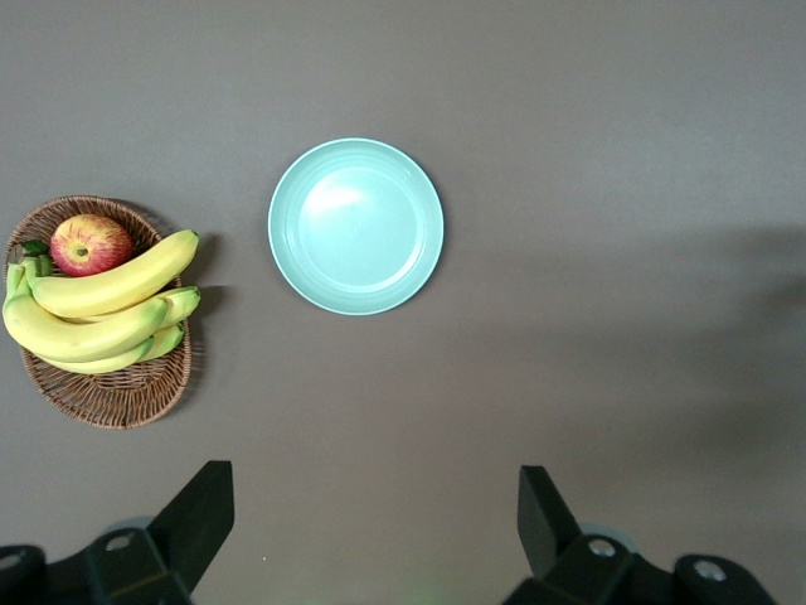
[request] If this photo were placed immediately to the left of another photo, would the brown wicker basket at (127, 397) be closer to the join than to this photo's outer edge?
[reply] no
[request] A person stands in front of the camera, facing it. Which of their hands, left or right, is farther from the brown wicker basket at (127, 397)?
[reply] left
